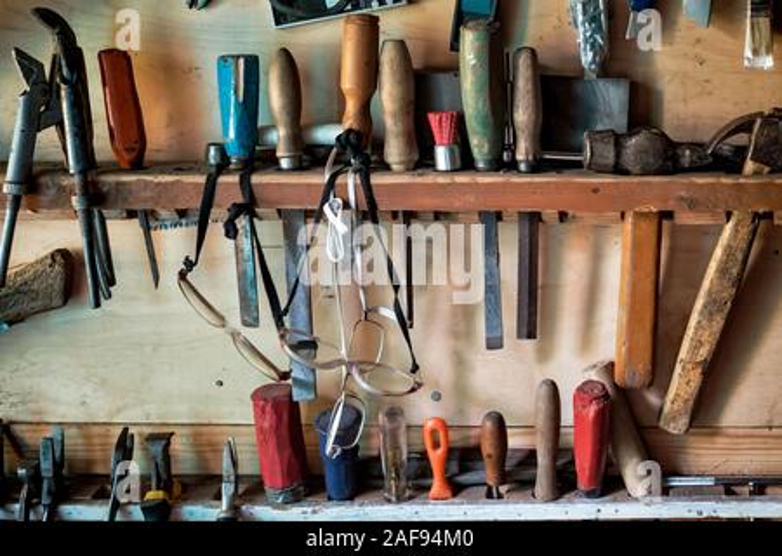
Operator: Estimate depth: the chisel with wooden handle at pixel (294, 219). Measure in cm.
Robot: 119.6 cm
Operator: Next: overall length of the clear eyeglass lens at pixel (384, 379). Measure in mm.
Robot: 58 mm
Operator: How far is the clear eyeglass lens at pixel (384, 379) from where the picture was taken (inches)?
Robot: 51.4 in
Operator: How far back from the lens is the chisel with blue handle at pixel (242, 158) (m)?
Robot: 1.178 m
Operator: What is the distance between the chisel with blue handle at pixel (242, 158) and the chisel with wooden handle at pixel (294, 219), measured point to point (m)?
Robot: 0.065 m
